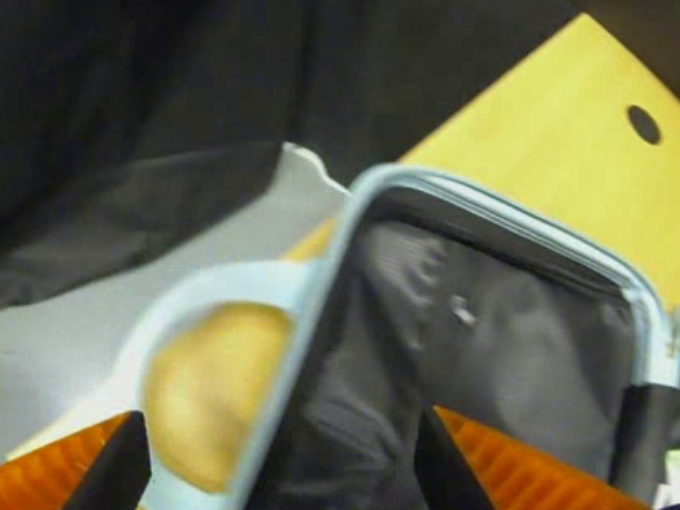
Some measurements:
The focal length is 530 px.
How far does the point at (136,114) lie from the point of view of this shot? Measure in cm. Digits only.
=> 62.3
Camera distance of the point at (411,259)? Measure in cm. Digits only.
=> 29.3
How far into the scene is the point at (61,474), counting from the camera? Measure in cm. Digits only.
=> 9.7
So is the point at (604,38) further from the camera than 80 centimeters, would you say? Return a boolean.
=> false
